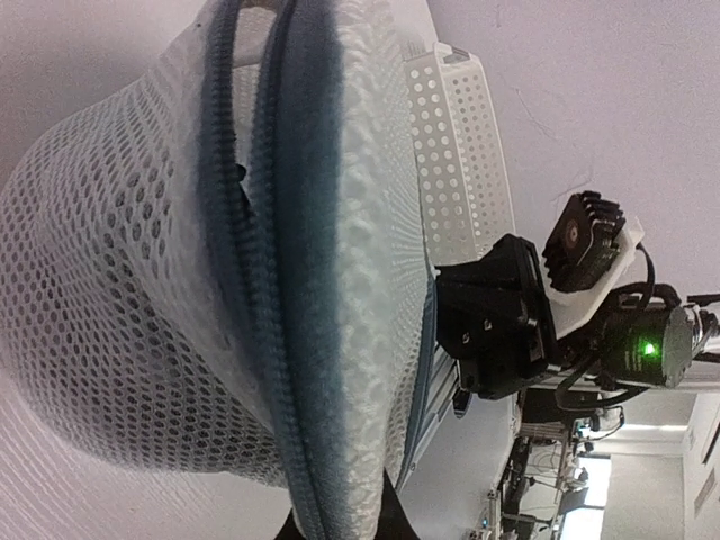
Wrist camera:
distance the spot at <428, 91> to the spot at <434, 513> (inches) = 23
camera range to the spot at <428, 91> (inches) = 14
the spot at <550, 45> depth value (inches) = 20
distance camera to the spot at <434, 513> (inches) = 20
